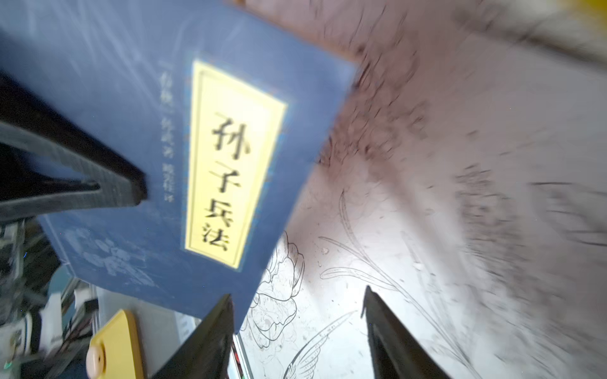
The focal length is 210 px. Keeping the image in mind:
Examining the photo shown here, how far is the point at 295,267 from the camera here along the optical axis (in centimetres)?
21.4

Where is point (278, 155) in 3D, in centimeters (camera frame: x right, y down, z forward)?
(-0.7, -1.0, 7.8)

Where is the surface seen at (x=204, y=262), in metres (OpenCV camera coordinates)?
(-0.053, 0.041, 0.120)

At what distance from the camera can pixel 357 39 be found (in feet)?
0.629

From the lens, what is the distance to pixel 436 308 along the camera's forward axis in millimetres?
147

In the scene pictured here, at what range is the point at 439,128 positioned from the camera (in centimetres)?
15.2

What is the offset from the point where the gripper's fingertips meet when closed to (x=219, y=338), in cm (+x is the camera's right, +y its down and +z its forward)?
(-2.7, 0.2, -1.7)

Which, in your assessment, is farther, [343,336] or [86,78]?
[343,336]

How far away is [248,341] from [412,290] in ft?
0.627

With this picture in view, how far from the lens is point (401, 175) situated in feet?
0.540

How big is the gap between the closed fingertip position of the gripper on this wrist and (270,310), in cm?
15.7

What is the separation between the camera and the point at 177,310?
15.6cm

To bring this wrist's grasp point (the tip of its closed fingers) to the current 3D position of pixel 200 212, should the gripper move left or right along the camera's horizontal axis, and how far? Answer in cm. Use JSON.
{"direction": "left", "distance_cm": 4.4}

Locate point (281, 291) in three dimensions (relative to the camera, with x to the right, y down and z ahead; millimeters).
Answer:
(-17, 104, 222)

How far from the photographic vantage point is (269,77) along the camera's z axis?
0.065m

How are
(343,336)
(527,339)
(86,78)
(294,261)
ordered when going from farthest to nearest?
(294,261), (343,336), (527,339), (86,78)

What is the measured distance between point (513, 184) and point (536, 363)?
0.095 m

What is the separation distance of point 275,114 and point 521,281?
0.167 metres

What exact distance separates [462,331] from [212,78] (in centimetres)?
19.4

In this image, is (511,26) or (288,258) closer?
(511,26)

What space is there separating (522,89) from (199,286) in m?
0.229

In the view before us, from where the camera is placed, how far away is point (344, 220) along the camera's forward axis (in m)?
0.188

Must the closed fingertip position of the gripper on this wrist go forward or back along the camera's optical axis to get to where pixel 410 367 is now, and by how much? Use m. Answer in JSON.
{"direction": "back", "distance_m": 0.036}

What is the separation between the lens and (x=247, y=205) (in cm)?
9.3

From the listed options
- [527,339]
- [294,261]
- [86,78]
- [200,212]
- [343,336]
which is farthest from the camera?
[294,261]

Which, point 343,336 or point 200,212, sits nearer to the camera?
point 200,212

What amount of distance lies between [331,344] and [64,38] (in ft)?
0.777
